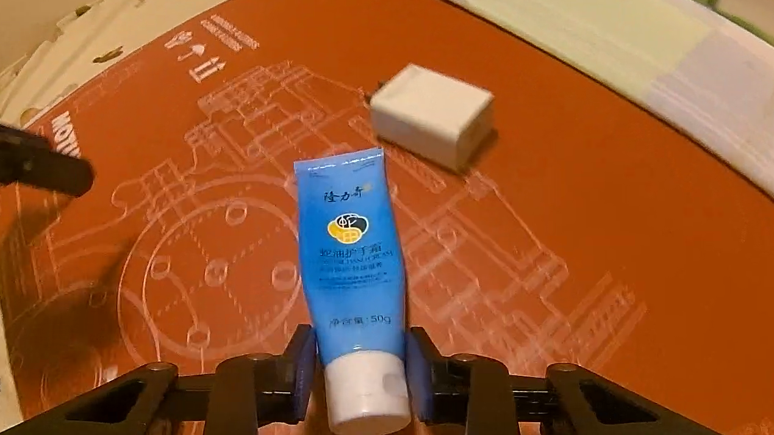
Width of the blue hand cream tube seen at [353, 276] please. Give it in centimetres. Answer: 3.3
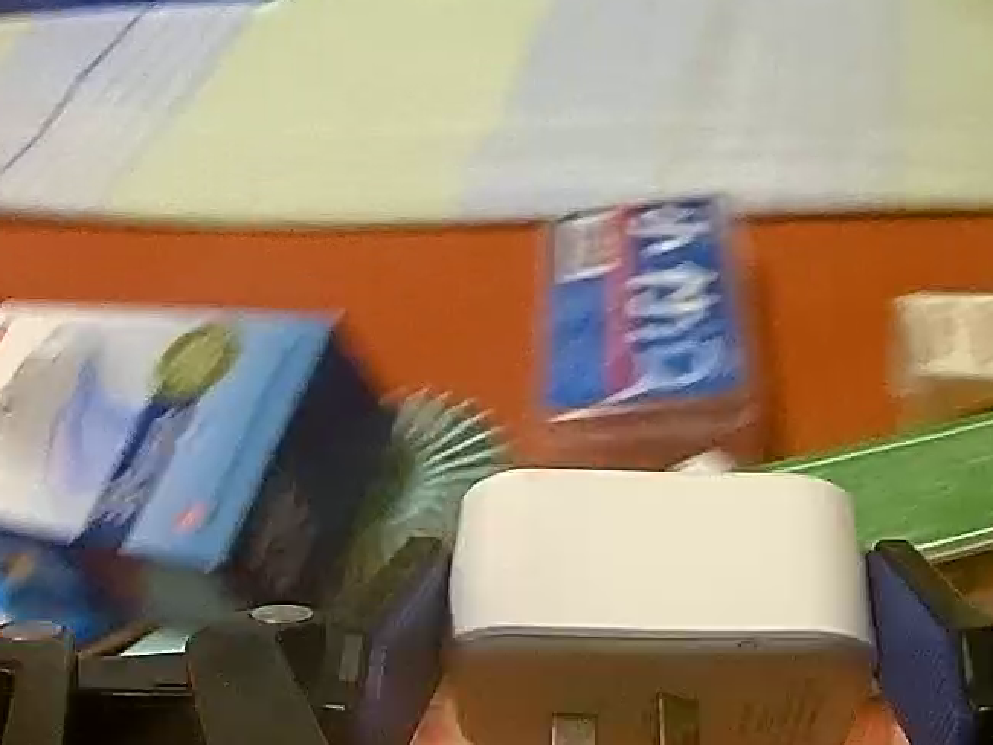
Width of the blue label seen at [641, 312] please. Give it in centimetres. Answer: 4.8
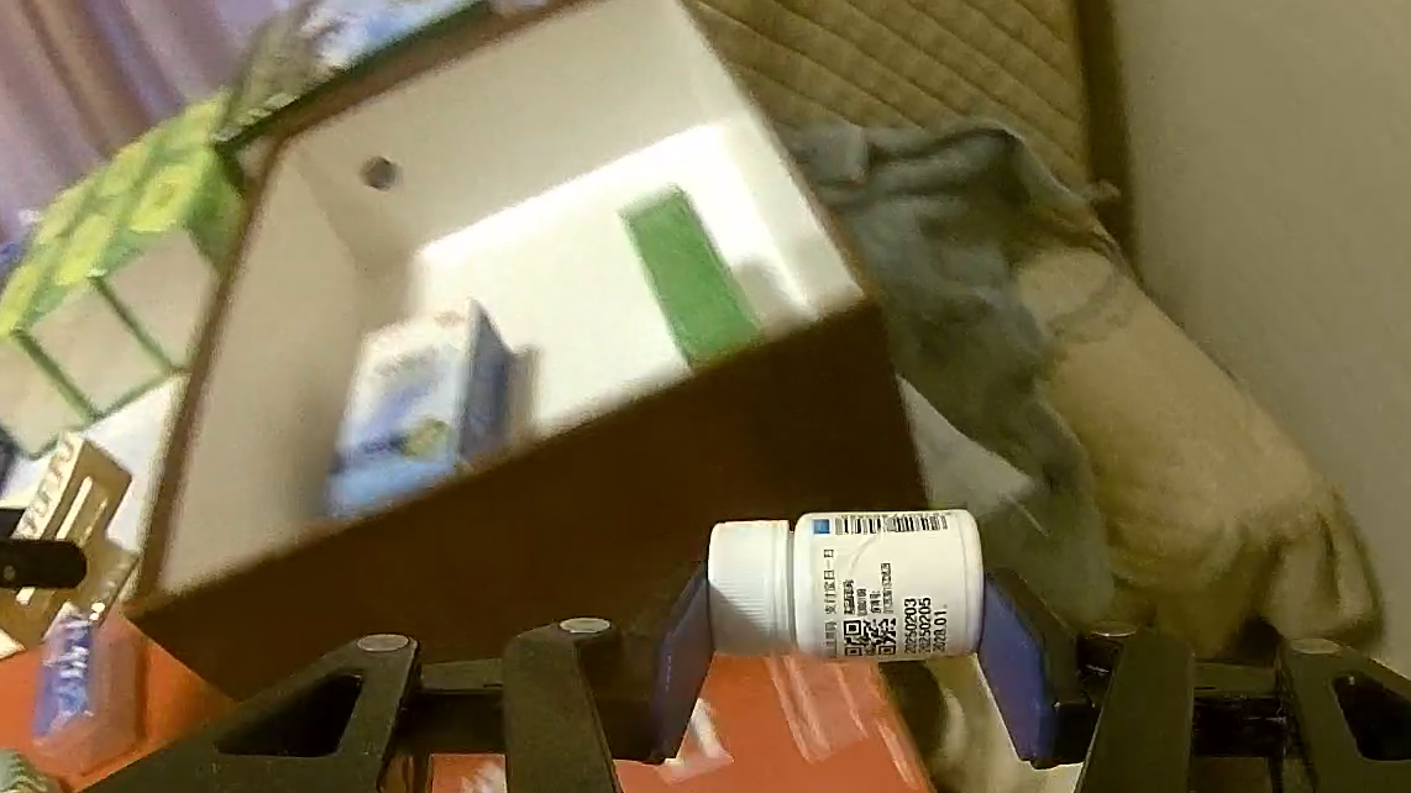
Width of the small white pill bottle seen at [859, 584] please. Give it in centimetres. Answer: 2.1
